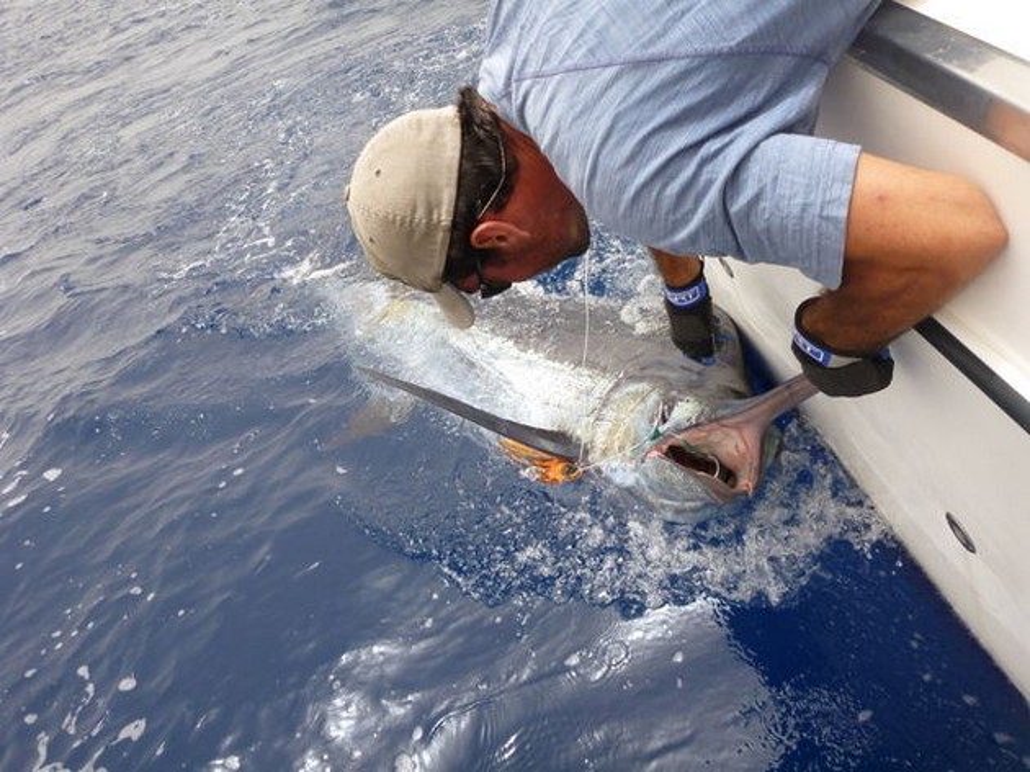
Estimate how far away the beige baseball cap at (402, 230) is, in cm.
89.0
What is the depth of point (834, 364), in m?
0.83
